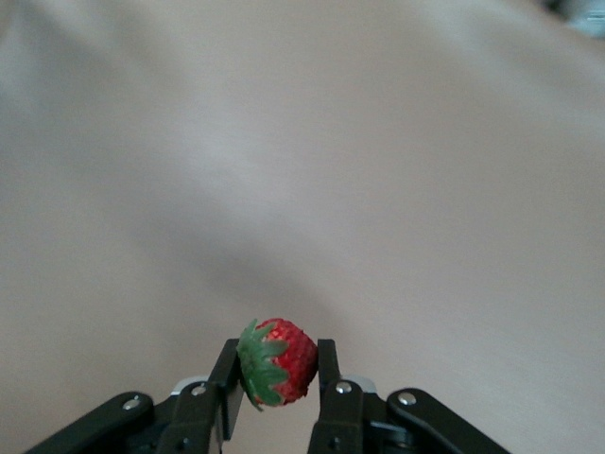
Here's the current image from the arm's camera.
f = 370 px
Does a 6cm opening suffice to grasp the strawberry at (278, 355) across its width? Yes
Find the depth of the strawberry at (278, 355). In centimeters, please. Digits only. 13.4
